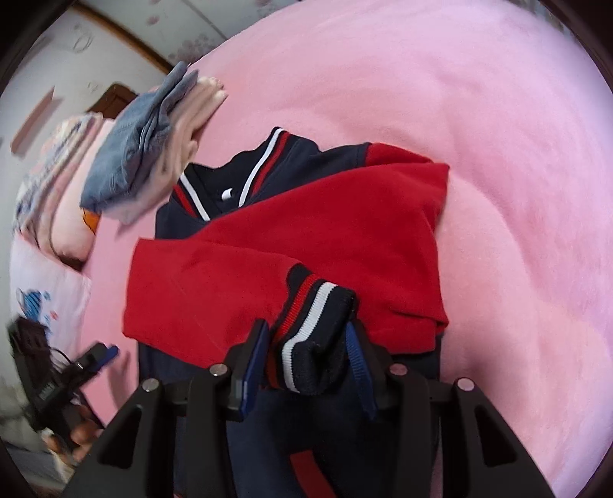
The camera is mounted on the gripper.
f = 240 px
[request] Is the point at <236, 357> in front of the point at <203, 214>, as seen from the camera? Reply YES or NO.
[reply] YES
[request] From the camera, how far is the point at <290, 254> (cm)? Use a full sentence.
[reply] The distance from the camera to the point at <290, 254> is 14.8 cm.
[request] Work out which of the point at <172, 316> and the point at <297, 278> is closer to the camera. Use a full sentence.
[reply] Measured from the camera, the closer of the point at <172, 316> and the point at <297, 278> is the point at <297, 278>.
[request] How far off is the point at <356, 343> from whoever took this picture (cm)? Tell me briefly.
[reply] The point at <356, 343> is at a depth of 9.1 cm.
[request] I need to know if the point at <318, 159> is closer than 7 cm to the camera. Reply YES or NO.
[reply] NO
